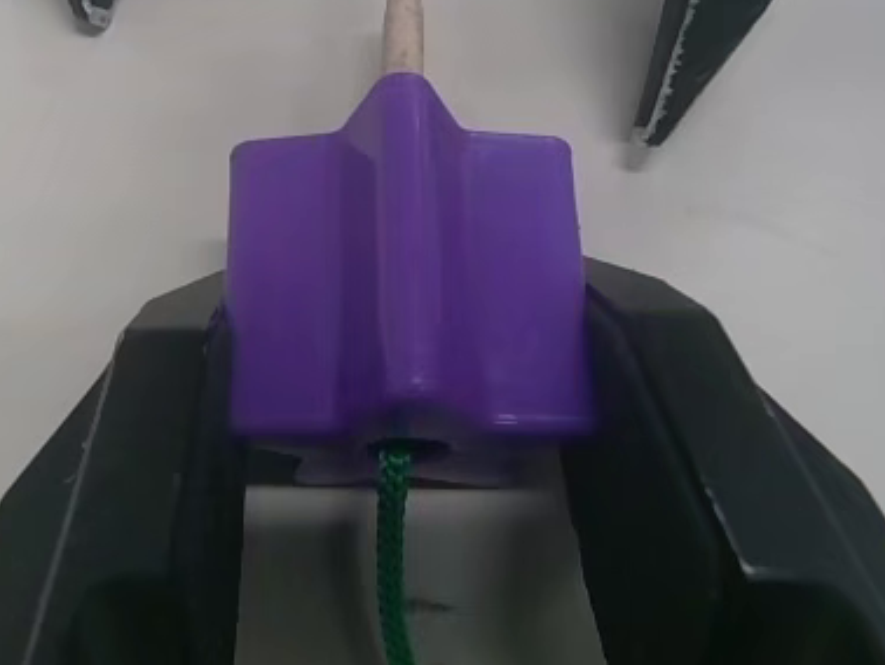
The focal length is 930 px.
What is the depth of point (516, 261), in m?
0.081
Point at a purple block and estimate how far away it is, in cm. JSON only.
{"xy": [408, 291], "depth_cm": 7.4}
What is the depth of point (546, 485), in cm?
8.9
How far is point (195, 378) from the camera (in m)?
0.069
